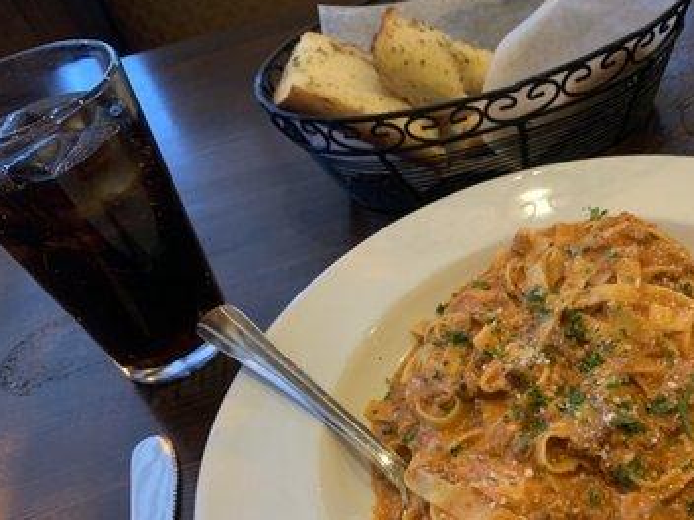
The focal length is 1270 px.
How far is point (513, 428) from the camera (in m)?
0.53
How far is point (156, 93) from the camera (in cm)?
84.2
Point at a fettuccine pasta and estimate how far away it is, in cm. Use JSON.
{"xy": [624, 455], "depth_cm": 51.1}
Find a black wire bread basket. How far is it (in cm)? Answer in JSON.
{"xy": [495, 115], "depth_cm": 63.6}
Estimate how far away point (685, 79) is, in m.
0.72
